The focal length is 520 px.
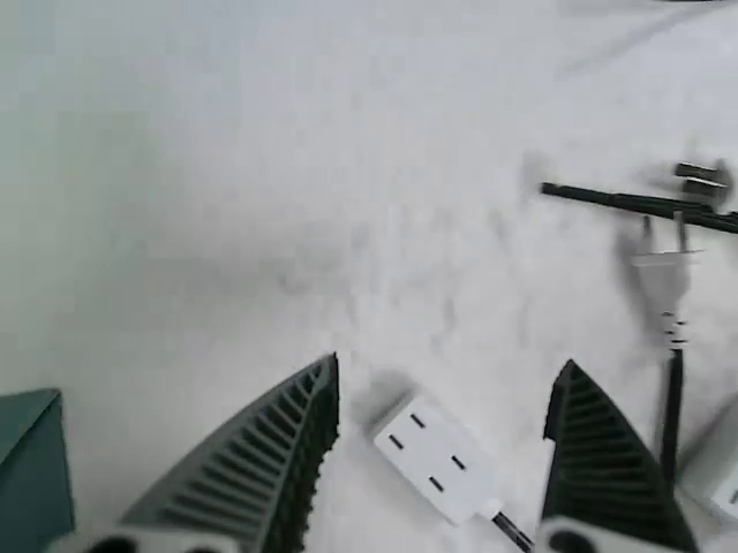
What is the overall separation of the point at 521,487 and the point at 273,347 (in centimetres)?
12.2

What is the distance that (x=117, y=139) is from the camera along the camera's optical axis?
10.37 inches

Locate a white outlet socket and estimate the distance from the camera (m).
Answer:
(438, 461), 0.215 m

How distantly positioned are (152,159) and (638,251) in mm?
229

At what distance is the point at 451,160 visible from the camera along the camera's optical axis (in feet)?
0.775

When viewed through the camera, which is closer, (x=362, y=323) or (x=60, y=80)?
(x=362, y=323)

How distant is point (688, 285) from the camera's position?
214 mm

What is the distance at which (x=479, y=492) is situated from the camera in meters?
0.211

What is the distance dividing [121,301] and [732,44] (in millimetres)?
300

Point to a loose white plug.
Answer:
(667, 271)

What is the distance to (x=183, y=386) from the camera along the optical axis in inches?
9.50

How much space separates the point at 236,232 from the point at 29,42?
0.163 metres

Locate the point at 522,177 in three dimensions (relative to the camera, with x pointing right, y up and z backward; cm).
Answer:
(6.7, 4.4, -23.0)

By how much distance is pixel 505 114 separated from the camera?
235 millimetres

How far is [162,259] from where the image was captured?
251 millimetres

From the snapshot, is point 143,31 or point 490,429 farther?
point 143,31

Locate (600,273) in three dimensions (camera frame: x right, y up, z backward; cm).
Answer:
(9.7, 0.2, -22.0)

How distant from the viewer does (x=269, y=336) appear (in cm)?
23.8
